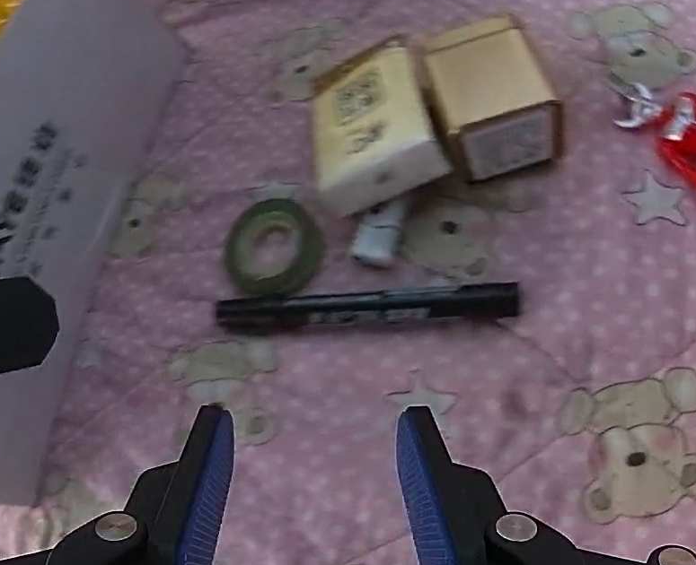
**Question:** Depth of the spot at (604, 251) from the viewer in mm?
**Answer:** 206 millimeters

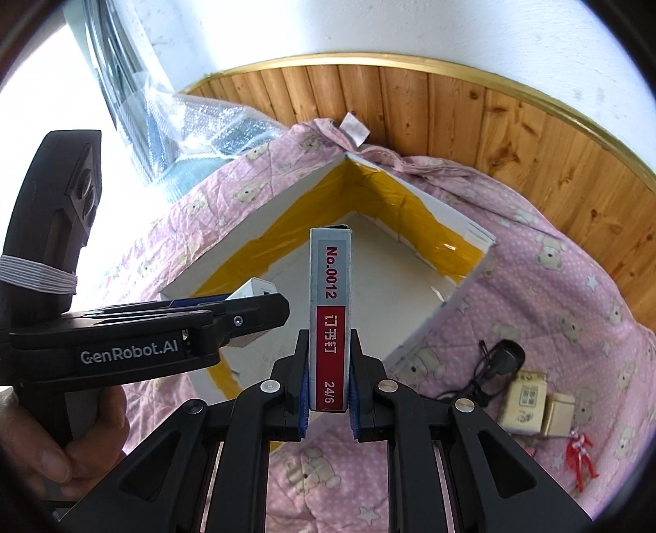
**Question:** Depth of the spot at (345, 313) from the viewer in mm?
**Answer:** 85 millimeters

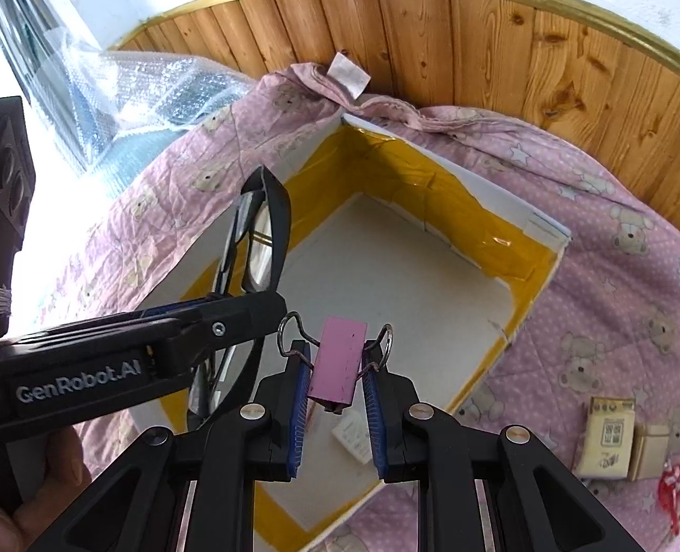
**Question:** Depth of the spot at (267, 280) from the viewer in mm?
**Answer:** 149 millimeters

